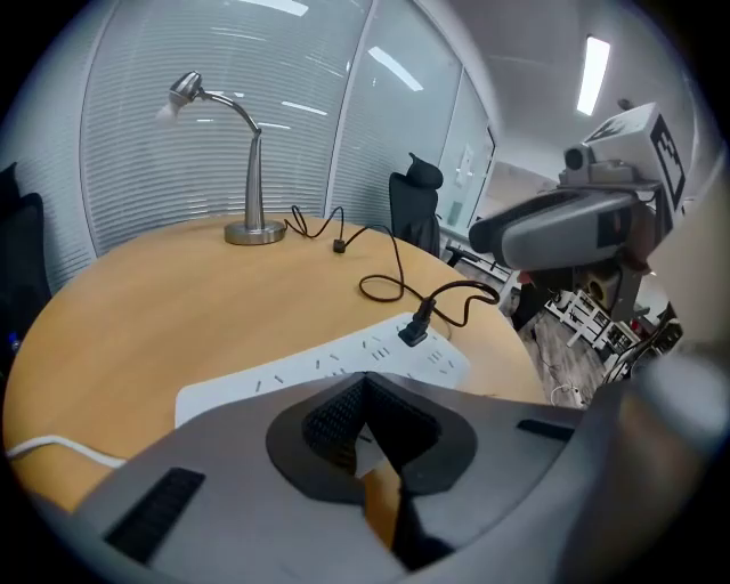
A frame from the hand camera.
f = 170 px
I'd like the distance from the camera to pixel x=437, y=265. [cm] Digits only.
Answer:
46.4
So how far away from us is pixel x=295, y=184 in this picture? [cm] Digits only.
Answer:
68.1
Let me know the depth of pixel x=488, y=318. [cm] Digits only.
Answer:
26.3
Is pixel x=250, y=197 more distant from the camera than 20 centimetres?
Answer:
Yes.
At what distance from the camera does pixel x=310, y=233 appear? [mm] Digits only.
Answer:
485
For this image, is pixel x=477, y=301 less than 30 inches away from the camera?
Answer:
Yes.
